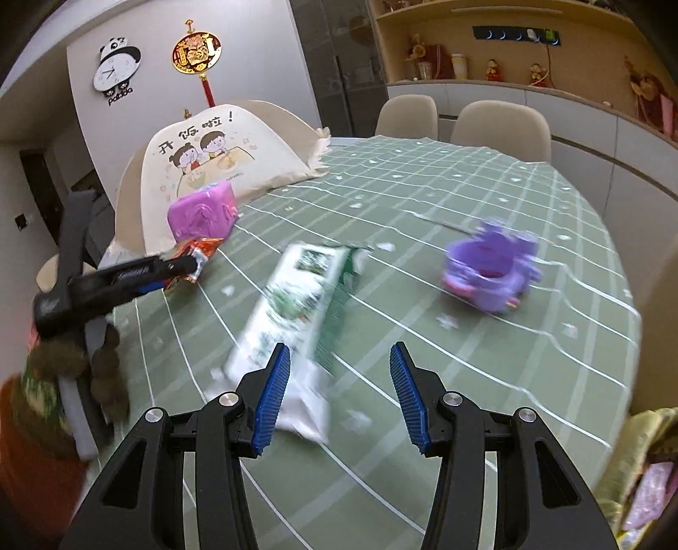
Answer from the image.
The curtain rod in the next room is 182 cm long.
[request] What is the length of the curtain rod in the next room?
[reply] The curtain rod in the next room is 182 cm long.
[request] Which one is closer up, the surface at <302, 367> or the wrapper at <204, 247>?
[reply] The surface at <302, 367>
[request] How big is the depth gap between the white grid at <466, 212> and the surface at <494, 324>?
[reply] 122 mm
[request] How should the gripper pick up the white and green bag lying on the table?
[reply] Grip it gently across its narrow width so the soft packaging doesn't tear or burst.
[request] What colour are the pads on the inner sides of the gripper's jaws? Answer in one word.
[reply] Blue
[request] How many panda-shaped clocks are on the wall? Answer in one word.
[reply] One
